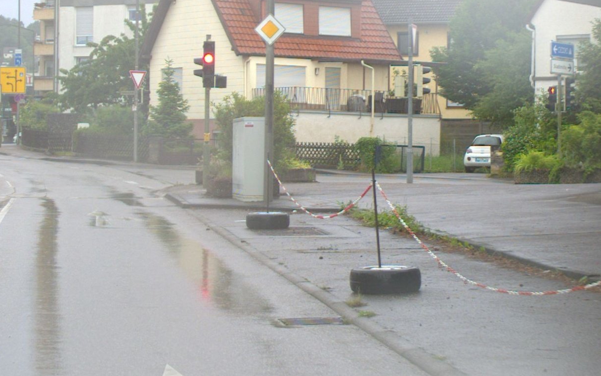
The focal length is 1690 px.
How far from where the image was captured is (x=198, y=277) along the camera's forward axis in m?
16.7

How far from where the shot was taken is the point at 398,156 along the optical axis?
196ft

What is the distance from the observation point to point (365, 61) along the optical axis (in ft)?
229

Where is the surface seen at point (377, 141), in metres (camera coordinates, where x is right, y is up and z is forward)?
(2.70, 1.63, 59.54)

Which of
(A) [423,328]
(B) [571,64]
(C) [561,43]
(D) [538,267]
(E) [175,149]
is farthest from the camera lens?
(E) [175,149]

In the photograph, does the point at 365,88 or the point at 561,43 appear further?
the point at 365,88

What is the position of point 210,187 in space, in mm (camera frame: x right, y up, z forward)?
(-1877, 1, 35430)

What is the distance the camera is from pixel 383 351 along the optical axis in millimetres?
11446

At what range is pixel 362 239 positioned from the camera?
70.4 ft

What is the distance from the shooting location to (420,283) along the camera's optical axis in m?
14.6

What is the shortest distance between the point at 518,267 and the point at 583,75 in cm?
3886

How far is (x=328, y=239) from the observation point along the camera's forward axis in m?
21.5

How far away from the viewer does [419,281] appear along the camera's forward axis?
14705 millimetres

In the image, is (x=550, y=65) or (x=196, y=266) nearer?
(x=196, y=266)

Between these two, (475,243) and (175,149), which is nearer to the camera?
(475,243)

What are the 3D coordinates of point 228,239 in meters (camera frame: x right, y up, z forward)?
(-0.93, -0.66, 21.90)

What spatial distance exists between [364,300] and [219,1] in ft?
183

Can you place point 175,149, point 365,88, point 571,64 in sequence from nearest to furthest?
point 571,64
point 175,149
point 365,88

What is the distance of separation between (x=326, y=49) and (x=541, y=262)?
51.5 m

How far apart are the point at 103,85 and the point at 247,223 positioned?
51.6m

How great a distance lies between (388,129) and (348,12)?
6189 millimetres

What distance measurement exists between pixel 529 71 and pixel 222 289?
49808mm

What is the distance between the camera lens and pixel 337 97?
68646mm
